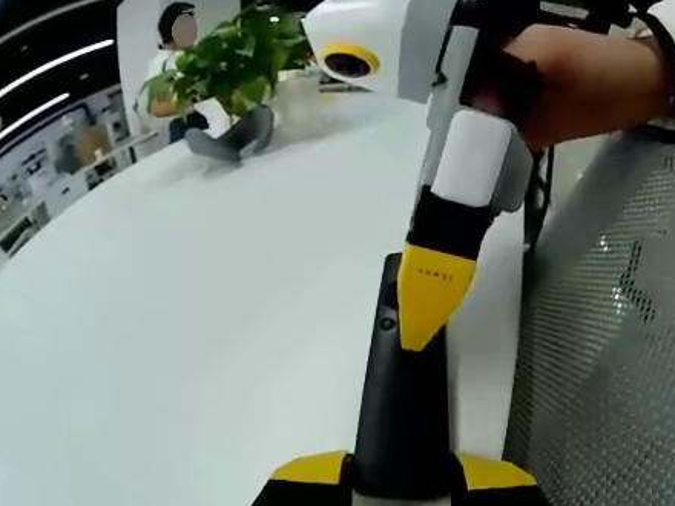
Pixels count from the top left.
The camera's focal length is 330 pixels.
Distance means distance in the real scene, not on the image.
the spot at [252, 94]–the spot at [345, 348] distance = 55 centimetres
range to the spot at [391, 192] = 34 centimetres
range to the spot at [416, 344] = 13 centimetres
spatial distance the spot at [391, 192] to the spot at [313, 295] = 17 centimetres
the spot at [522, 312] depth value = 18 centimetres
